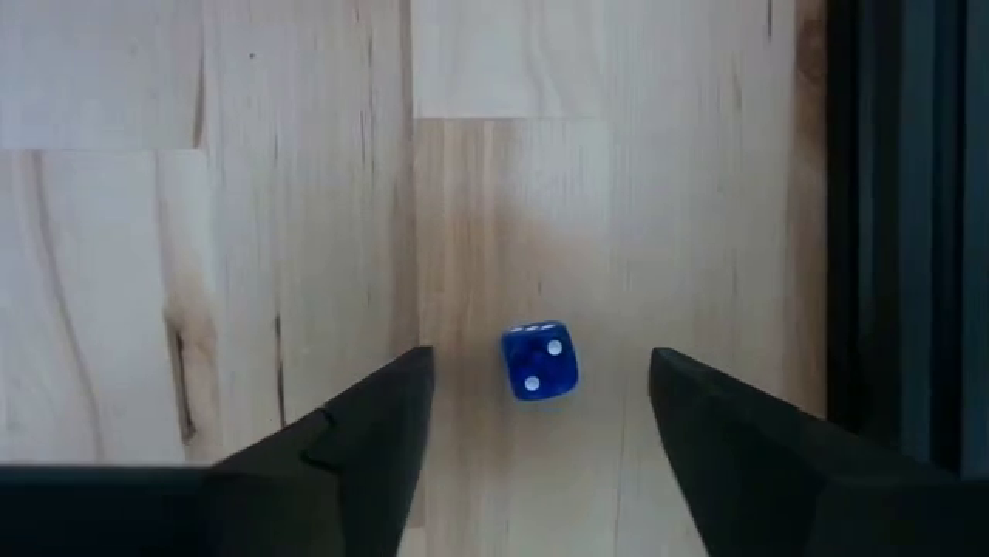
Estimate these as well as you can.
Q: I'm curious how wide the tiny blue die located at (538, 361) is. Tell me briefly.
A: Looks like 14 mm.
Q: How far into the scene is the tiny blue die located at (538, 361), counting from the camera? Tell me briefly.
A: 101 mm from the camera.
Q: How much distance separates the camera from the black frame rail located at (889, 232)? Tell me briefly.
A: Its depth is about 102 mm.
